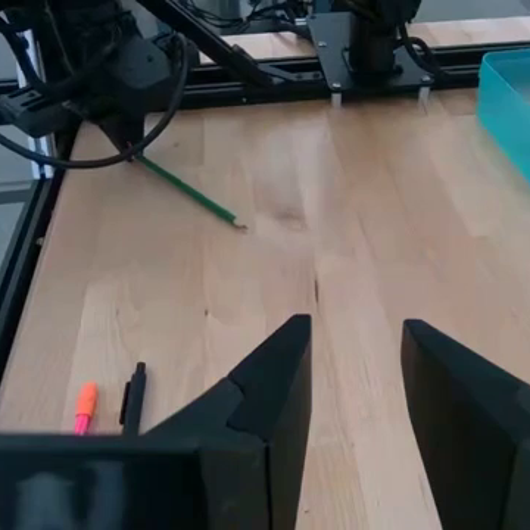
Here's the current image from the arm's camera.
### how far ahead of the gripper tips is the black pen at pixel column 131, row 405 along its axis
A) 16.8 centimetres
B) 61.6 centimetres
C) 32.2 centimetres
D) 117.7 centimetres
A) 16.8 centimetres

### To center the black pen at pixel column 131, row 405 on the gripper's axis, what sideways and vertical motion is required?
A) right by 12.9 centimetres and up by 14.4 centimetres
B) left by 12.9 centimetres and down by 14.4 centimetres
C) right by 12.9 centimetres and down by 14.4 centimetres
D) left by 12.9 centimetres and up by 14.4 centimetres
B) left by 12.9 centimetres and down by 14.4 centimetres

